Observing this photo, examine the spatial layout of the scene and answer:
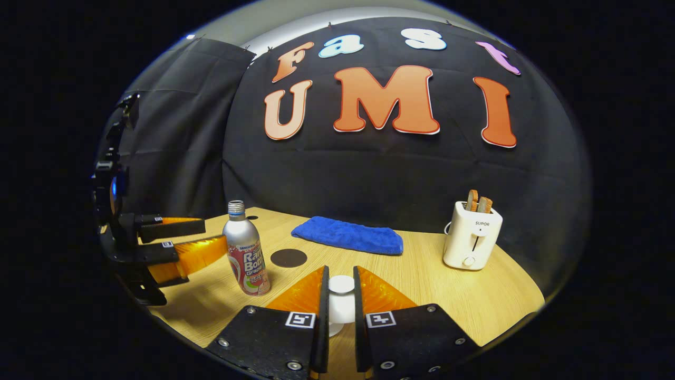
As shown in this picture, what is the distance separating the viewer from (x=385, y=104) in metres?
0.451

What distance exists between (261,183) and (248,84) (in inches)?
30.63

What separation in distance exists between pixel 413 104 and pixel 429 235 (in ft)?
1.586

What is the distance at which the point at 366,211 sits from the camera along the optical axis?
0.567 m

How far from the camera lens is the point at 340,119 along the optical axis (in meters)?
0.533

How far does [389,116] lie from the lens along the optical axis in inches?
17.92

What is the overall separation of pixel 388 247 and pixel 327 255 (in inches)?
6.06

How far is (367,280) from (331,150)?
522 millimetres

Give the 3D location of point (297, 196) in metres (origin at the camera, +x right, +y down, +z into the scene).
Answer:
(-0.173, 0.012, 0.674)

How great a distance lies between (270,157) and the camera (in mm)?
706

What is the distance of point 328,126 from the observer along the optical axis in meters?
0.559

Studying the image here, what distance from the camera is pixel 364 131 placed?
1.665ft

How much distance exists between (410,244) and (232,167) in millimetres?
1009

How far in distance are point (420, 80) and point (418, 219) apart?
524 mm

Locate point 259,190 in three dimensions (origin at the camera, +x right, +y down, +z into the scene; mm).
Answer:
(-394, -21, 765)

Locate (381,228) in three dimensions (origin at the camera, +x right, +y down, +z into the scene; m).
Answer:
(0.135, 0.125, 0.509)

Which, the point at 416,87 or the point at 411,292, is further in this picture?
the point at 416,87

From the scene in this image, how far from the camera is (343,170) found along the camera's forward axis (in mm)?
569

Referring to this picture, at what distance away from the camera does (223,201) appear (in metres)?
0.886

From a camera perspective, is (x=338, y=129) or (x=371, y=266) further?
(x=338, y=129)

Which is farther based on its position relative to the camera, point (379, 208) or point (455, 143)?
point (379, 208)

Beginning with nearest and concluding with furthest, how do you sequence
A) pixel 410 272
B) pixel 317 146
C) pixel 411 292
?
pixel 411 292 → pixel 410 272 → pixel 317 146

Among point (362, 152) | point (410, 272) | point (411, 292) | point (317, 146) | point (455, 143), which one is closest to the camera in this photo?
point (411, 292)
